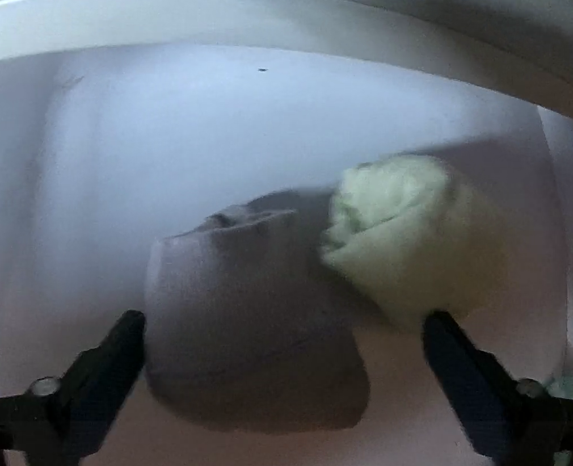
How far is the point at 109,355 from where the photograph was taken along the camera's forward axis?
0.083 m

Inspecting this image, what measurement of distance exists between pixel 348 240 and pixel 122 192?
0.089 metres

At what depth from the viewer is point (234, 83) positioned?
14.3 centimetres

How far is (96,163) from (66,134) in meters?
0.020

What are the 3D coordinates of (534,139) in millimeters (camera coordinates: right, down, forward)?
(187, -67, 206)

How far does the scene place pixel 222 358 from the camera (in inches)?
4.08

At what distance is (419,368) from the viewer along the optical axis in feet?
0.511

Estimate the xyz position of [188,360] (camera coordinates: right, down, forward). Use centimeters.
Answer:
(-3.1, 4.0, 10.1)

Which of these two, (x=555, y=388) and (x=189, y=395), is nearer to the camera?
(x=189, y=395)

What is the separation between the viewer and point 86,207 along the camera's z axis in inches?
4.75

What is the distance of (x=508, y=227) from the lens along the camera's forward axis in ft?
0.607

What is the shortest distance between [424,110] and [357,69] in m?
0.044

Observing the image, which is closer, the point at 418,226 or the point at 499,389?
the point at 499,389

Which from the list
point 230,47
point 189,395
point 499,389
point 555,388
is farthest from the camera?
point 555,388

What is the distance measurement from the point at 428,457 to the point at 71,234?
8.19 inches

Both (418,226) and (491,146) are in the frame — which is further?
(491,146)

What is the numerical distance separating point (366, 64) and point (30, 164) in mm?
169

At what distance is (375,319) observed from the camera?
151 millimetres

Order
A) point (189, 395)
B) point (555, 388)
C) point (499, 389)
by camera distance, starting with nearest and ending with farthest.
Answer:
point (499, 389)
point (189, 395)
point (555, 388)

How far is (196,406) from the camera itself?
10.2 cm

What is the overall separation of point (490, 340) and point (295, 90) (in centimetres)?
17.5

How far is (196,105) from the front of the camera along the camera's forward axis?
138 mm

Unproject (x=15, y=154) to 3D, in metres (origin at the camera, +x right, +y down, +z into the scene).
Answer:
(-0.116, -0.031, 0.112)
